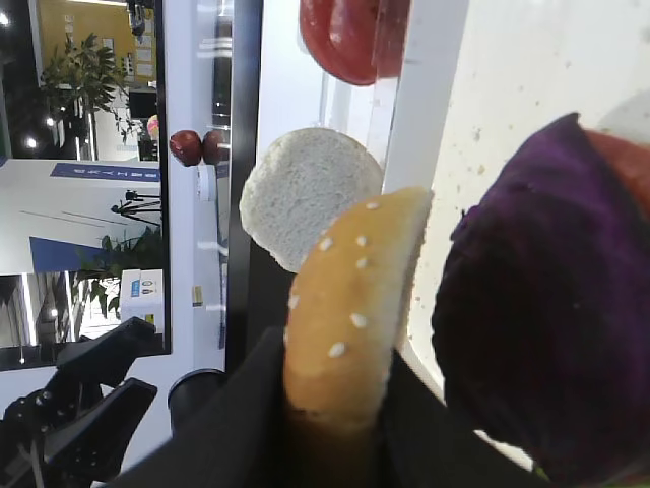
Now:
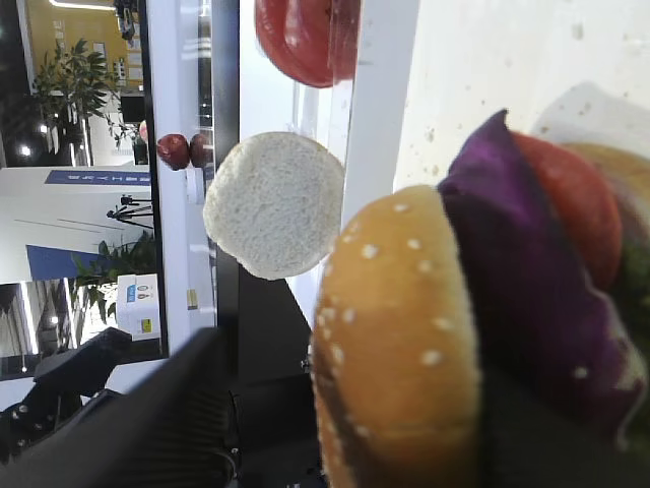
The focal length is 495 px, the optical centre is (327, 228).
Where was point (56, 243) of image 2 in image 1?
[59, 236]
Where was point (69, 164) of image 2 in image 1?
[74, 157]
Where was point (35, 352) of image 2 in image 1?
[33, 343]
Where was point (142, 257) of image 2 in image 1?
[145, 253]
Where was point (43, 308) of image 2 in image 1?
[43, 300]
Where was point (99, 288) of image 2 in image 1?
[100, 282]
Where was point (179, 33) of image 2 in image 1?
[195, 31]
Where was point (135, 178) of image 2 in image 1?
[140, 174]
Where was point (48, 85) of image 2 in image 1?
[56, 79]
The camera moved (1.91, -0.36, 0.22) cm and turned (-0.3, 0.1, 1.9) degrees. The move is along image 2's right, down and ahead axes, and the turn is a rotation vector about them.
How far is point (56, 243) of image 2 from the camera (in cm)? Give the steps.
Match in image 1: (59, 236)
Lens distortion: small
With the camera's turn undone = (59, 236) rotated by (0.3, -0.1, -1.9) degrees = (58, 242)
Shift in x = 58 - 56 = 2 px, too small to triangulate
Depth: about 457.1 cm
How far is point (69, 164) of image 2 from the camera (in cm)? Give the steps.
Match in image 1: (74, 157)
Lens distortion: small
With the camera's turn undone = (74, 157) rotated by (0.3, -0.1, -1.9) degrees = (70, 163)
Shift in x = 70 - 69 = 1 px, too small to triangulate
Depth: about 495.7 cm
